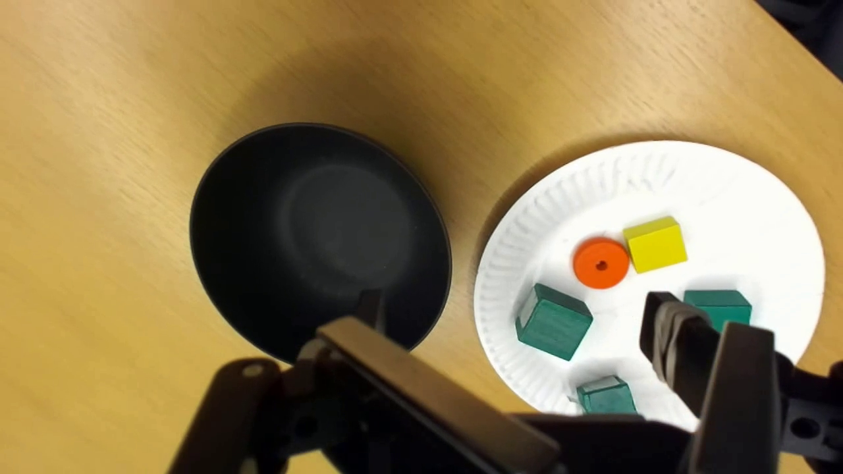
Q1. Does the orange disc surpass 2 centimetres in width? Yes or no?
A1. Yes.

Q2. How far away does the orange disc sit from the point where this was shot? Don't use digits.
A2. Thirty-three centimetres.

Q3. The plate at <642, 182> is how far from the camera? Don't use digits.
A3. Thirty-two centimetres.

